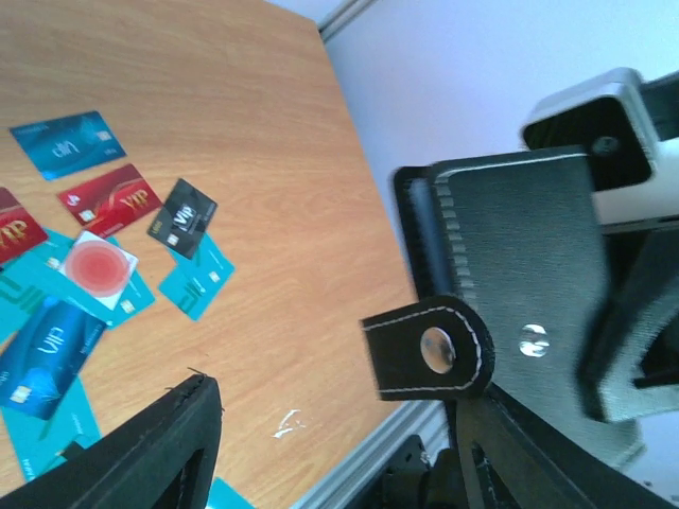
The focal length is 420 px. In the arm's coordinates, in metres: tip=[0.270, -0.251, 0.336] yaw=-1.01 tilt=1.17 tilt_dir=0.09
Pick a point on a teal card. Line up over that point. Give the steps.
Teal card: at (46, 444)
Where the gripper would land: (4, 449)
Error right in the picture ≈ 0.025 m
Error up in the picture ≈ 0.004 m
Picture right, in the arm's axes = (cos(yaw), sin(yaw)) = (cos(-1.01), sin(-1.01)) = (0.532, -0.847)
Picture up, in the arm's axes = (-sin(yaw), cos(yaw)) = (0.847, 0.532)
Move = error right * picture right + error up * picture up = 0.025 * (0.532, -0.847) + 0.004 * (0.847, 0.532) = (0.017, -0.019) m
Goal = tip + move = (0.270, -0.251) + (0.017, -0.019) = (0.287, -0.270) m
Distance to move = sqrt(0.017^2 + (-0.019)^2) = 0.025 m
Already lined up (within 0.02 m)? 0.025 >= 0.02, so no
